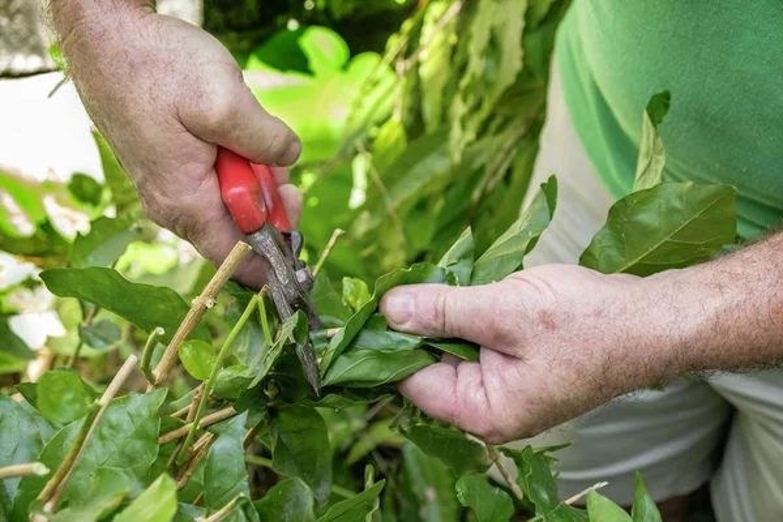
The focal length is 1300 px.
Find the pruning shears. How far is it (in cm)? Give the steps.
Location: (270, 244)
Edges: (229, 150), (320, 390)
Apparent size = sqrt((320 - 229)**2 + (390 - 150)**2) = 257 px
Physical size ~ 13.8 cm
Depth = focal length * physical size / apparent size = 1300 * 13.8 / 257 = 69.8 cm
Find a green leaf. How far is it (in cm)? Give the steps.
Location: (123, 298)
Edges: (42, 272), (208, 332)
Apparent size = sqrt((208 - 42)**2 + (332 - 272)**2) = 177 px
Physical size ~ 8.9 cm
Depth = focal length * physical size / apparent size = 1300 * 8.9 / 177 = 65.4 cm
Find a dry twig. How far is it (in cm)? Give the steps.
Location: (84, 439)
Edges: (43, 509), (133, 355)
Apparent size = sqrt((133 - 43)**2 + (509 - 355)**2) = 178 px
Physical size ~ 7.6 cm
Depth = focal length * physical size / apparent size = 1300 * 7.6 / 178 = 55.5 cm
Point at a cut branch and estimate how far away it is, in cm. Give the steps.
Location: (214, 375)
Edges: (176, 462), (256, 294)
Apparent size = sqrt((256 - 176)**2 + (462 - 294)**2) = 186 px
Physical size ~ 8.8 cm
Depth = focal length * physical size / apparent size = 1300 * 8.8 / 186 = 61.5 cm
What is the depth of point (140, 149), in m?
0.704
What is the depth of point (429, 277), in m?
0.684
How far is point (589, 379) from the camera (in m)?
0.661
